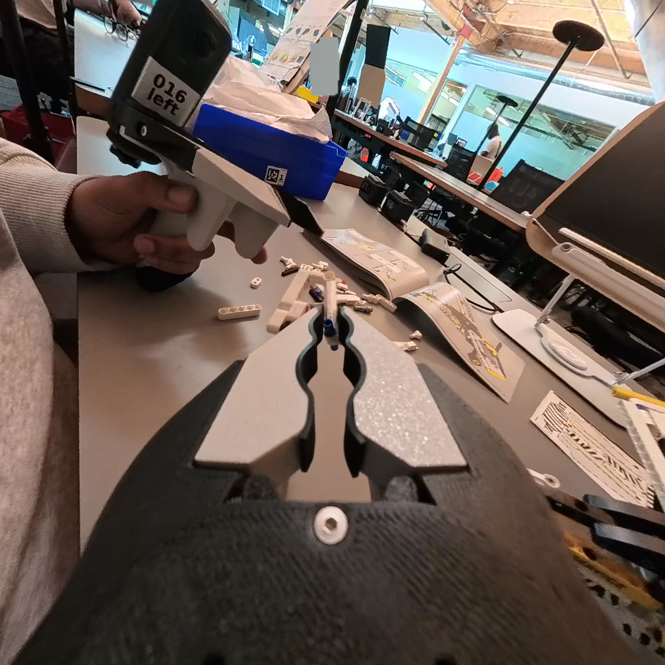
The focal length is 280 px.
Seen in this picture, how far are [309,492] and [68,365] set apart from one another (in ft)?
0.58

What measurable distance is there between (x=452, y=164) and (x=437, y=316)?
14.265ft

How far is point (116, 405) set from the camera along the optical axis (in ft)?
0.54

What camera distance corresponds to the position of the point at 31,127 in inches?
21.28

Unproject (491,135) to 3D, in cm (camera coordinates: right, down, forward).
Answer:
(242.8, -301.0, 426.6)

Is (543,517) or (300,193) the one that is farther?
(300,193)

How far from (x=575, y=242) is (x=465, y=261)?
31.1cm

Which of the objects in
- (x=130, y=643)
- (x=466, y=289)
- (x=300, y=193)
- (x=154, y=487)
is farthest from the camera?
(x=300, y=193)

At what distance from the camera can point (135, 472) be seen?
0.202ft

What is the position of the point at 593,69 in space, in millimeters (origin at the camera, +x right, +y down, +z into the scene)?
(4259, -4293, 4547)

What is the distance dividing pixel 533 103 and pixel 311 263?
3361 mm

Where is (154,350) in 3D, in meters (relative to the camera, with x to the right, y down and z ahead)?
(-0.127, 0.013, 0.199)

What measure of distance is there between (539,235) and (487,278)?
25.4 cm

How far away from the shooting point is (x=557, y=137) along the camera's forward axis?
16.234ft

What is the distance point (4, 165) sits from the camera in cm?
18.7

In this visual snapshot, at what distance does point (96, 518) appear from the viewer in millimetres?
126

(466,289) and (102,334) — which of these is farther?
(466,289)

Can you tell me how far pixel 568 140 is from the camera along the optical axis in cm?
487.2

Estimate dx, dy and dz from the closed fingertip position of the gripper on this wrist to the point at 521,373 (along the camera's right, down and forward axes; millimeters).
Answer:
(249, 69, 215)

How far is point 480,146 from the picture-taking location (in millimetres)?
4541

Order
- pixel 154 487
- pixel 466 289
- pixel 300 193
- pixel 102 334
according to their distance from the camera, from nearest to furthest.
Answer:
pixel 154 487, pixel 102 334, pixel 466 289, pixel 300 193

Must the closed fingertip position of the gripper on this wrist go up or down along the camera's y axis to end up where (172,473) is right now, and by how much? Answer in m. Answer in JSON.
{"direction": "down", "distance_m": 0.046}

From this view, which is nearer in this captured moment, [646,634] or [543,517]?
[543,517]

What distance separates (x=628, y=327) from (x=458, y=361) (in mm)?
2066

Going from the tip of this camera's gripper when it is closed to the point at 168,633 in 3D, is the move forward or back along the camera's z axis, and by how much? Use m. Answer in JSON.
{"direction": "back", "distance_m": 0.114}

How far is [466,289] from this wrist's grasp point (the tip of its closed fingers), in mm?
464

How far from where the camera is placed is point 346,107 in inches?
140.06
